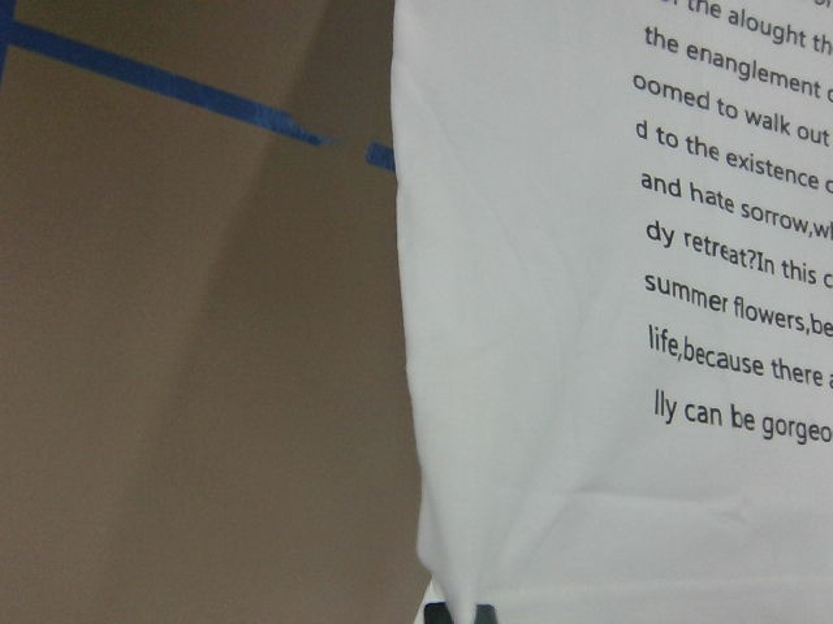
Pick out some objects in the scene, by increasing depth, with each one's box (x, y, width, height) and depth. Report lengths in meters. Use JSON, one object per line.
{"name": "blue tape", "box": [8, 21, 325, 125], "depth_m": 0.246}
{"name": "blue tape", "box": [366, 143, 30, 29], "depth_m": 0.284}

